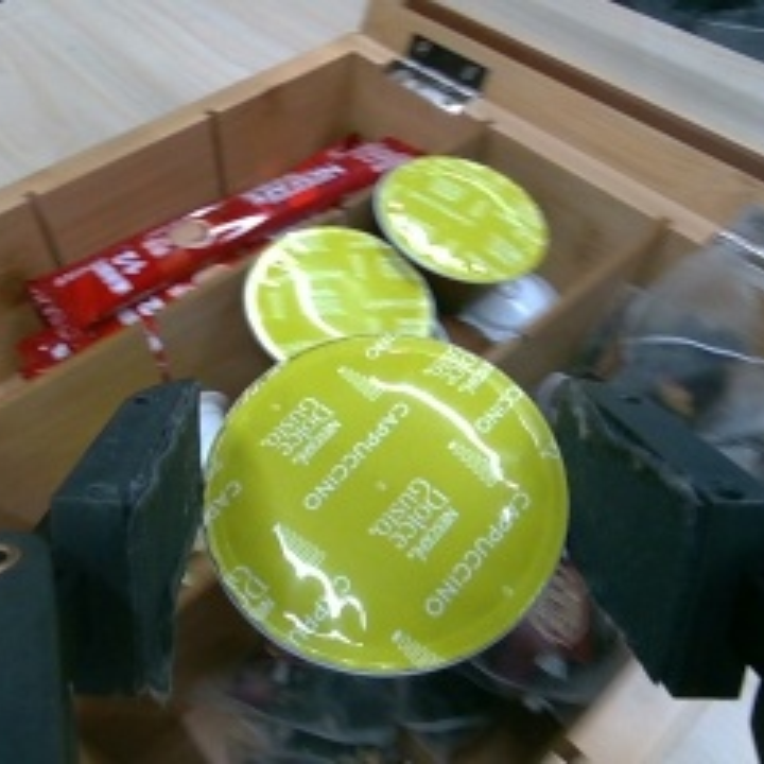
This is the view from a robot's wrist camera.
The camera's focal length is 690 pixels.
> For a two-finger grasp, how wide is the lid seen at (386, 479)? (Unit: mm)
Just about 46mm.
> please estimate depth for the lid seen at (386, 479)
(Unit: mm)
Close to 88mm.
